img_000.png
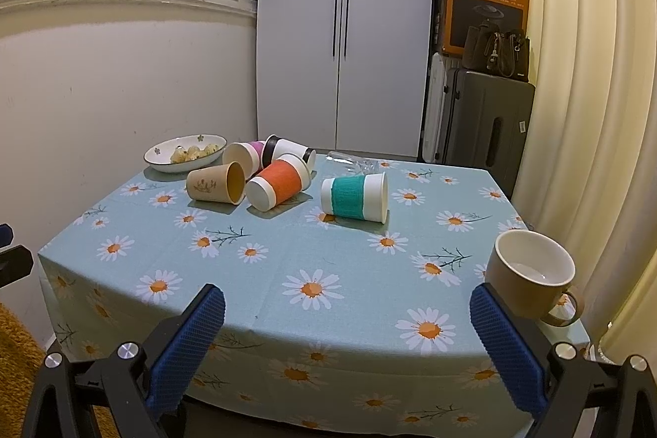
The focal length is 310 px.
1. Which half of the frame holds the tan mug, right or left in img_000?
right
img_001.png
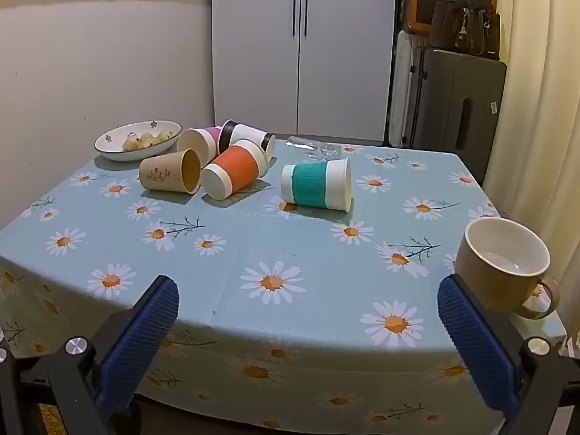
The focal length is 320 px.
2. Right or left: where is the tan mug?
right
